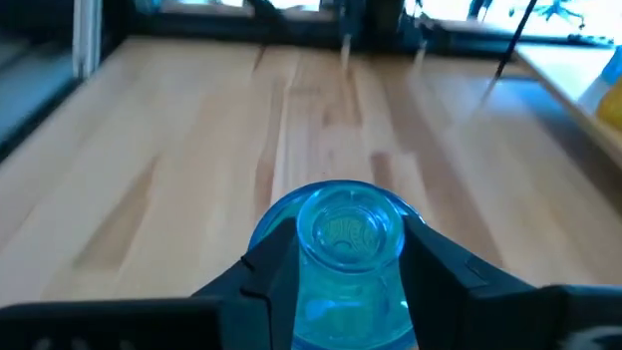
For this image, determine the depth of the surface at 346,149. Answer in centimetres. Roughly 31.5 centimetres.
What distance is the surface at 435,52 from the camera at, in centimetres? Roughly 47.2 centimetres.
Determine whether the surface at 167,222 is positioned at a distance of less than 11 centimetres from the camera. No.
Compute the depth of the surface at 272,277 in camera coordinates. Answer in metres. Roughly 0.066 metres.
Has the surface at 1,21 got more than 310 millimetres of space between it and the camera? Yes.
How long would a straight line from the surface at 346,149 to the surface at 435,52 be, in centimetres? Roughly 26.6 centimetres.
